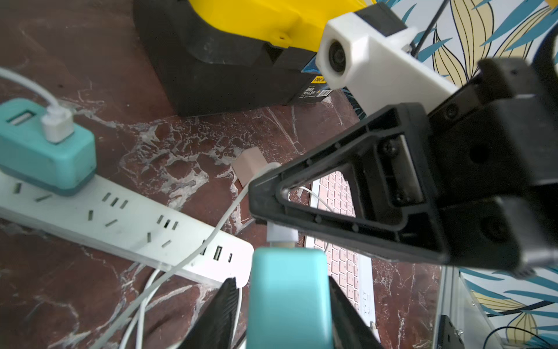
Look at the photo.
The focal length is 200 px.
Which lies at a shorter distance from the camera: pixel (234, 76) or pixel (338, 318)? Pixel (338, 318)
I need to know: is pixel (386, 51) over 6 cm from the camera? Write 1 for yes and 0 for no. 1
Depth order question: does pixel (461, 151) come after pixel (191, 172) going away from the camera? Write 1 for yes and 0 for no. 0
